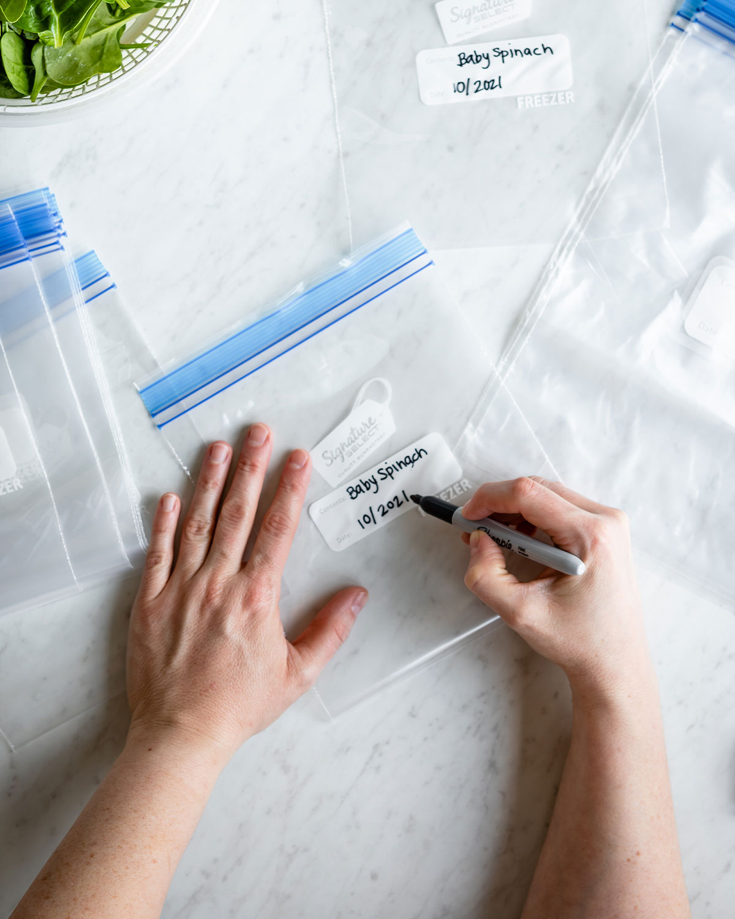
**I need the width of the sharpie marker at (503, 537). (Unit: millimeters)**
11 mm.

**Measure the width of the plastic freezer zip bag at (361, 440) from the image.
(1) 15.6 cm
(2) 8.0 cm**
1

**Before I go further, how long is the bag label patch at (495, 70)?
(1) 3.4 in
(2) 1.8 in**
1

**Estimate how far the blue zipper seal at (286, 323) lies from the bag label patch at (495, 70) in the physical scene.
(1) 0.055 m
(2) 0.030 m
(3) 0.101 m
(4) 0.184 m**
4

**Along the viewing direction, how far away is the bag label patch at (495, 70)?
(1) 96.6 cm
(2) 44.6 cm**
2

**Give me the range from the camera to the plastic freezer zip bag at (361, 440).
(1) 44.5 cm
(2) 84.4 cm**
1

